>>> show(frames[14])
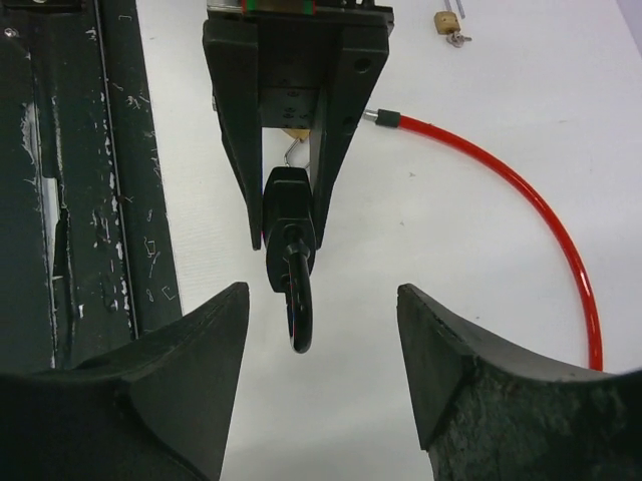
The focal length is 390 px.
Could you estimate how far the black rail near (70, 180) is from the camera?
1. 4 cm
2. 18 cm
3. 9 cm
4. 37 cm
4. 37 cm
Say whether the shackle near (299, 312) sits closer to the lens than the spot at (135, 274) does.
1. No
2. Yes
2. Yes
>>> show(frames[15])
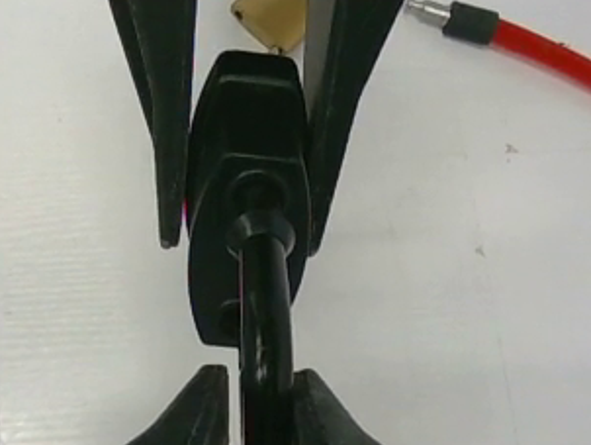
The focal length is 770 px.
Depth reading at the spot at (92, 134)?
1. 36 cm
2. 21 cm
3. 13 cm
1. 36 cm
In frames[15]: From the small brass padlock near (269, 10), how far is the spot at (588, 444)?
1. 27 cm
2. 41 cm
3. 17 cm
1. 27 cm
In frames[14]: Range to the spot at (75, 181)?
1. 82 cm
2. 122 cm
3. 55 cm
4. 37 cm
4. 37 cm
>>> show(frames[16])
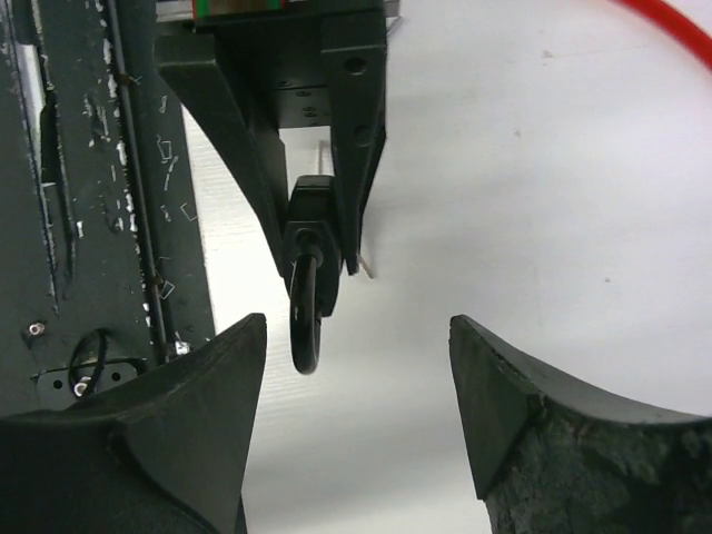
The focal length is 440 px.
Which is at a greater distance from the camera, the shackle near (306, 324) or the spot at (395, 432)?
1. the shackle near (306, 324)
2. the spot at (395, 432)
2. the spot at (395, 432)
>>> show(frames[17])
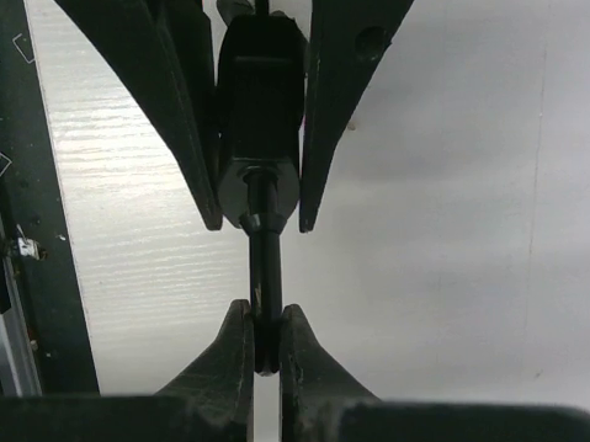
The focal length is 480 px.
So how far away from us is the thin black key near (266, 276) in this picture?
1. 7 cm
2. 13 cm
2. 13 cm
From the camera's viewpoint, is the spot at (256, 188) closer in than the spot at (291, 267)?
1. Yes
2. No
1. Yes
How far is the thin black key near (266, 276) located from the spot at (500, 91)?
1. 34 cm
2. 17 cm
2. 17 cm
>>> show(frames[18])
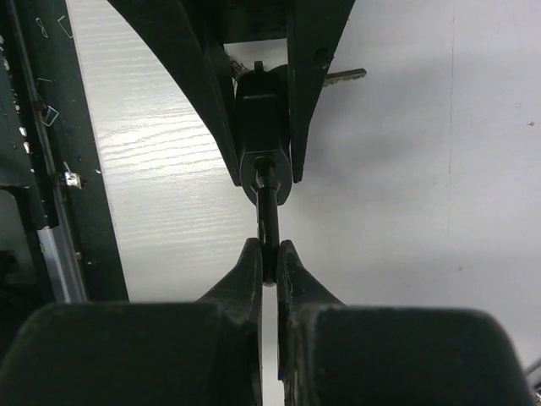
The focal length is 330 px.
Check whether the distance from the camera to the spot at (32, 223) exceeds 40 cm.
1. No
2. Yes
1. No
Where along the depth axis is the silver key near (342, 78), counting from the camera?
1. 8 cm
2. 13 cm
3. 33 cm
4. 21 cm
4. 21 cm
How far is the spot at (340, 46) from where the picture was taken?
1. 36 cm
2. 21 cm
2. 21 cm
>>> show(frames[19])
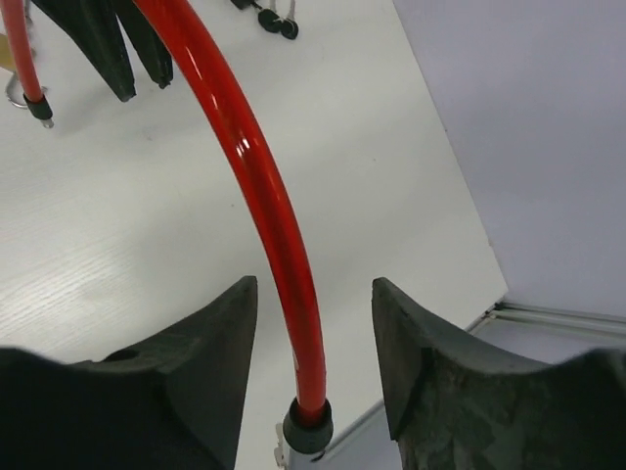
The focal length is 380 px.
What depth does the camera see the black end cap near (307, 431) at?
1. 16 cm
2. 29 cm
1. 16 cm
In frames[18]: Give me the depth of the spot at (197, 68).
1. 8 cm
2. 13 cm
2. 13 cm
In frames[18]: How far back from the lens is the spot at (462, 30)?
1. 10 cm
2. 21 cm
2. 21 cm
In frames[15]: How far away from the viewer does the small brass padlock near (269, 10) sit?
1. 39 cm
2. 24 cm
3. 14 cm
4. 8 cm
1. 39 cm
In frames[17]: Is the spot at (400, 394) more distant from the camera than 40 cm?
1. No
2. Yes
1. No
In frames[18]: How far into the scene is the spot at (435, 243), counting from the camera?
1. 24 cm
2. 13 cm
1. 24 cm
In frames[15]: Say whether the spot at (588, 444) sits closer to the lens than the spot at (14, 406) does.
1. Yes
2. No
2. No
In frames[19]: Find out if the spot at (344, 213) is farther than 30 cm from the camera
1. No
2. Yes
2. Yes
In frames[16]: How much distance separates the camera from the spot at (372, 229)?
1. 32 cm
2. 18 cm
1. 32 cm
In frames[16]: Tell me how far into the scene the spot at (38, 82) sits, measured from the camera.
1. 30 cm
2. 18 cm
1. 30 cm
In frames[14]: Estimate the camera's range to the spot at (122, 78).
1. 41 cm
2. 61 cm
1. 41 cm
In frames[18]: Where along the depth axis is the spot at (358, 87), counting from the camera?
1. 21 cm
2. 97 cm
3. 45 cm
1. 21 cm
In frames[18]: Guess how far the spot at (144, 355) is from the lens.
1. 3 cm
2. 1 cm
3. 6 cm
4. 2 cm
1. 3 cm
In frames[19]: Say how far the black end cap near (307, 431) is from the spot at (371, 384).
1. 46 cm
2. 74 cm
1. 46 cm
